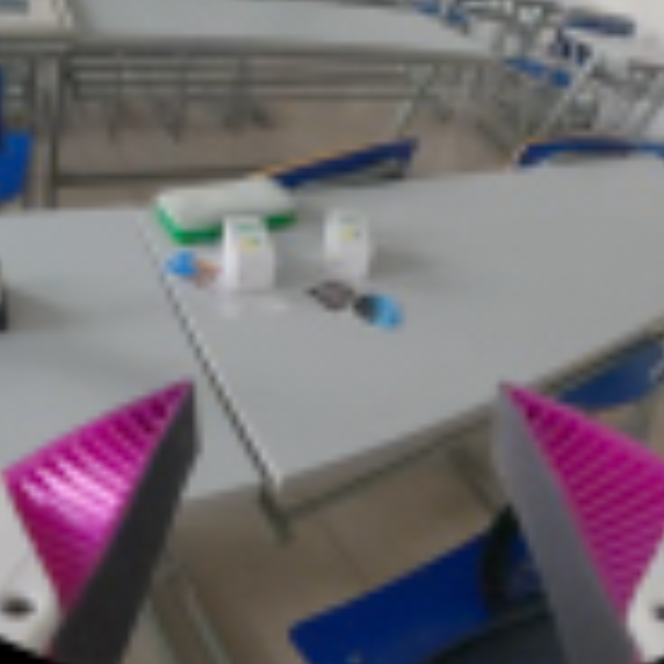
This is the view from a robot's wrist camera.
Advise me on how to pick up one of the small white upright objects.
Grip it gently by its two opposite sides and lift it straight up so it doesn't tip over.
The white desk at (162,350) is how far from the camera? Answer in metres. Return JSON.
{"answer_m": 0.57}
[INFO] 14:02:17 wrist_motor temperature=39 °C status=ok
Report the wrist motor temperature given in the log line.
39 °C
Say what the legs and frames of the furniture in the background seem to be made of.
They seem to be made of metal.
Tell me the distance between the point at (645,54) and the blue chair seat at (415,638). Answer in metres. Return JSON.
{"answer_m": 3.02}
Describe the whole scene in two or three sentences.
A gripper with pink ribbed fingers is held over pale grey tables in a room with blue chairs. On the tables are a white and green case-like object, two small white upright items, and a few small flat pieces, some of them blue. More tables and metal-framed furniture stand in the background on a tiled floor.
